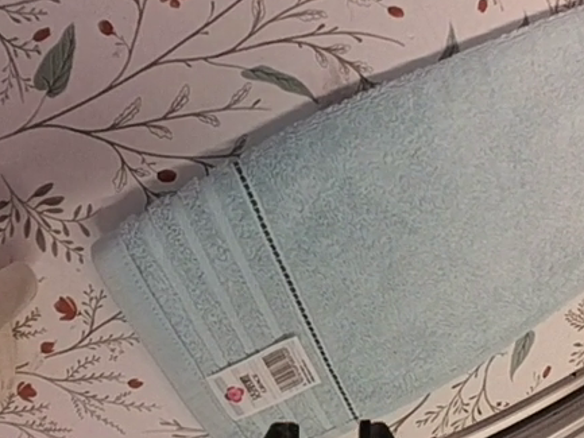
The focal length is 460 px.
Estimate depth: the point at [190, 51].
Measured from the camera, the point at [190, 51] is 18.7 centimeters away.
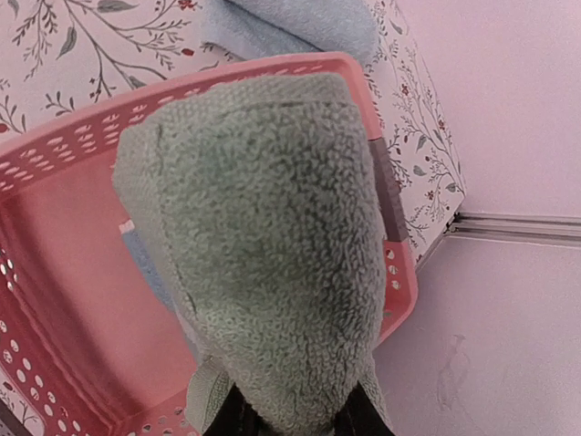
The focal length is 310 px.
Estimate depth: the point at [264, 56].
Measured from the camera, the point at [264, 56] is 23.3 centimeters away.
